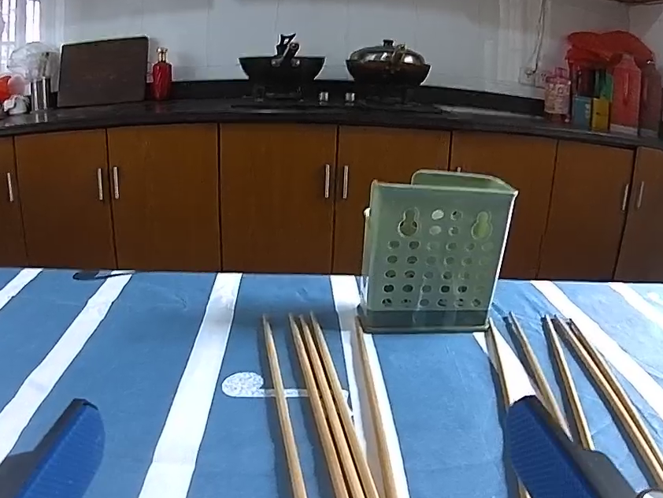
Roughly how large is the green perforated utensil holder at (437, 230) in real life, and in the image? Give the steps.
Physical span ~ 15.5 cm
Edges: (431, 330), (443, 172)
Span in pixels = sqrt((443 - 431)**2 + (330 - 172)**2) = 158 px
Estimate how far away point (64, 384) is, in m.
0.350
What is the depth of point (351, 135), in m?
1.510
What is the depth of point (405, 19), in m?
1.883
